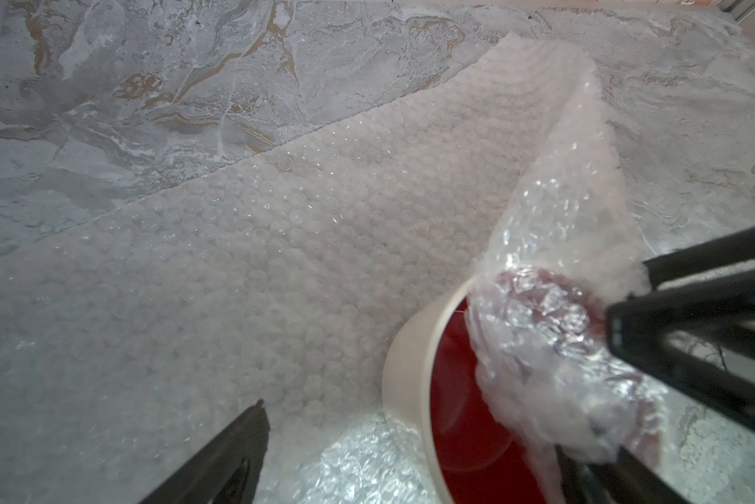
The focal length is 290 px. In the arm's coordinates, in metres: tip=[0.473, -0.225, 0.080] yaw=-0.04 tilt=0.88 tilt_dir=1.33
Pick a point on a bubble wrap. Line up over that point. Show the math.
Bubble wrap: pixel (247, 285)
Going straight down, the gripper lands at: (383, 399)
Error right in the image ≈ -0.073 m
Error up in the image ≈ 0.052 m
Image right, in the arm's axes = (cos(yaw), sin(yaw)) = (cos(-0.04), sin(-0.04)) = (0.999, -0.040)
Image up, in the arm's axes = (-sin(yaw), cos(yaw)) = (0.040, 0.999)
Move = error right × image right + error up × image up = -0.073 × (0.999, -0.040) + 0.052 × (0.040, 0.999) = (-0.071, 0.055) m
Target = tip + move = (0.473, -0.225) + (-0.071, 0.055) = (0.402, -0.170) m
Length of the move = √((-0.071)² + 0.055²) = 0.090 m
Lined up to begin with (within 0.02 m)? 0.090 ≥ 0.02, so no
